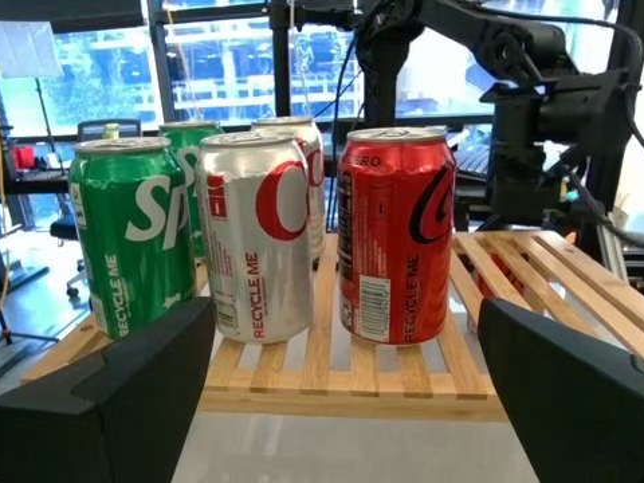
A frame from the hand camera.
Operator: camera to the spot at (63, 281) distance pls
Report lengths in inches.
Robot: I'd estimate 116.3 in.
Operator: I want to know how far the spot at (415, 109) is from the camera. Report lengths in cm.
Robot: 268.5 cm from the camera.
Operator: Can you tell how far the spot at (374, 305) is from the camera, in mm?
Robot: Roughly 248 mm from the viewpoint.
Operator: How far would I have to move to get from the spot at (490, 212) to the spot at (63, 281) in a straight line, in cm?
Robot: ~317.9 cm
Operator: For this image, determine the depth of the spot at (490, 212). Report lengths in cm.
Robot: The spot at (490, 212) sits about 52.4 cm away.
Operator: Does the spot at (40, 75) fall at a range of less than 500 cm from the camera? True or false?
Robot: true
